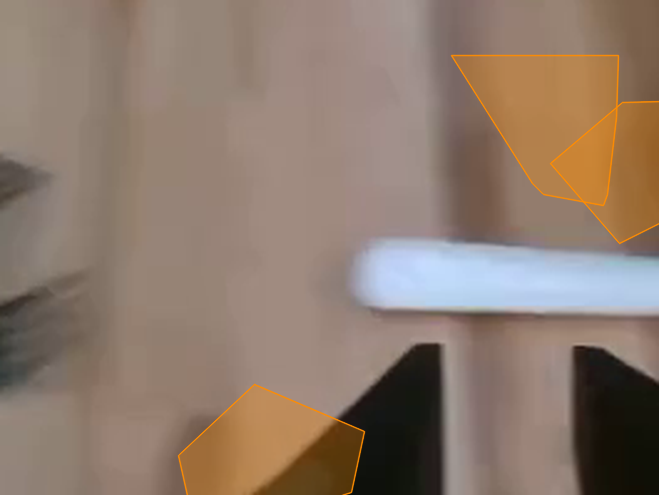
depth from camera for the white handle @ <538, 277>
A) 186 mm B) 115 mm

A)

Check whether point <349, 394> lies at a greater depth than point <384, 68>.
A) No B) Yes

A)

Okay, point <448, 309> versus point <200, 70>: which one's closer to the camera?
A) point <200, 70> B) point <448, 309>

B)

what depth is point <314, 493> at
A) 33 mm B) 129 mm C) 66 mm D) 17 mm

C)

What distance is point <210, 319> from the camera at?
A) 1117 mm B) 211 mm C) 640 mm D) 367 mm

B)

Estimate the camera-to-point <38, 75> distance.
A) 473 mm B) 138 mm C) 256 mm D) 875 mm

C)

